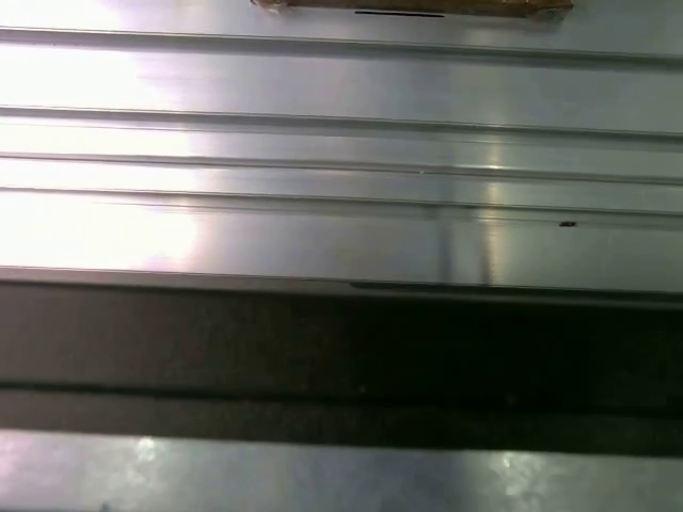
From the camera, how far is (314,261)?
0.218m

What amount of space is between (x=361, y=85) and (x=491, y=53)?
0.223 ft

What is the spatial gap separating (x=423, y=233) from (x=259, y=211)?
85mm

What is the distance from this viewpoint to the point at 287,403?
0.650ft

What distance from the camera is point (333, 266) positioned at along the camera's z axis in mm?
218

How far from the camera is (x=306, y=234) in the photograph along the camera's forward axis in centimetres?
21.8

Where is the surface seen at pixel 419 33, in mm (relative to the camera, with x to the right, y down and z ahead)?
(40, -114, 211)

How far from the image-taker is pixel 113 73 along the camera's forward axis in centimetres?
21.2

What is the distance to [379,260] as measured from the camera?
218mm

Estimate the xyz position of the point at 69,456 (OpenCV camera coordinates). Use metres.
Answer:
(-0.126, 0.091, 0.195)

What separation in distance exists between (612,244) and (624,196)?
0.084ft

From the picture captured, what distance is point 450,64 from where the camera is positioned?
8.37 inches

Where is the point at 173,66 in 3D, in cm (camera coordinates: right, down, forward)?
(-8.4, -9.8, 21.2)

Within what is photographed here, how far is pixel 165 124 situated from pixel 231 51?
0.049 metres

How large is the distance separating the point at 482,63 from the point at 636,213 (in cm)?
11.2

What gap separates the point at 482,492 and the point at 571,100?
0.198 m

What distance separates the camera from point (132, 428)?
0.648 feet

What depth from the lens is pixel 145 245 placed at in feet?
0.710
